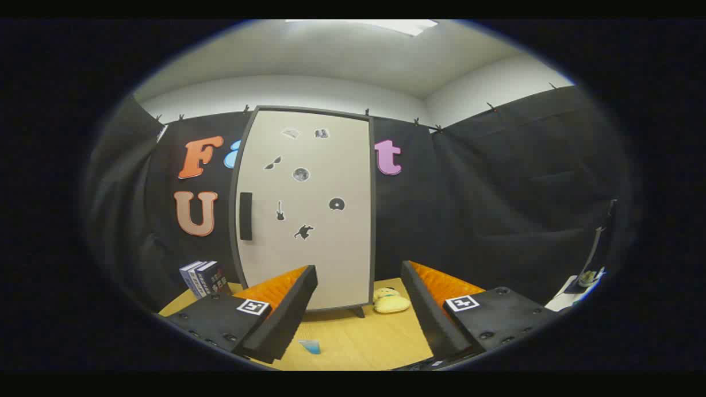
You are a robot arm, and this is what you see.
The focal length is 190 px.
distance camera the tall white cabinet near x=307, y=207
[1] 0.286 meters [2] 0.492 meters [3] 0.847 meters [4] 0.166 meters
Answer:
[2] 0.492 meters
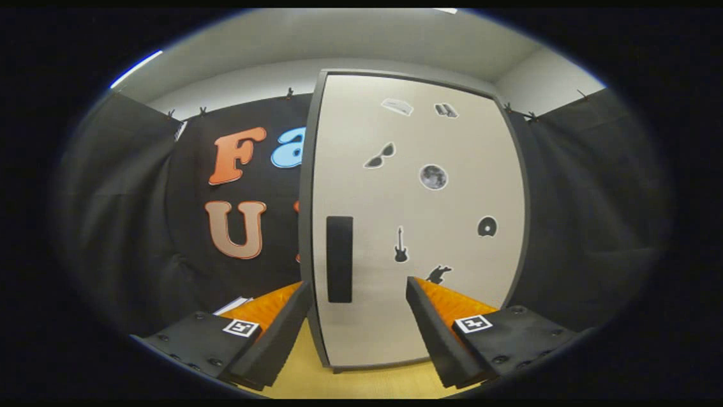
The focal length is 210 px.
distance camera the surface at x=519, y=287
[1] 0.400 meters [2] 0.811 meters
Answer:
[2] 0.811 meters
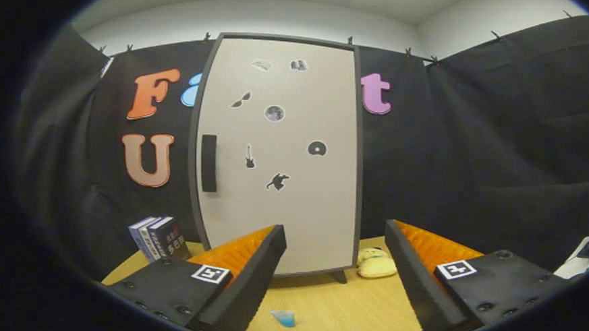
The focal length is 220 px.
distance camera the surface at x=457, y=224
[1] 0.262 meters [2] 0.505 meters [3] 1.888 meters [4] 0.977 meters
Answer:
[4] 0.977 meters
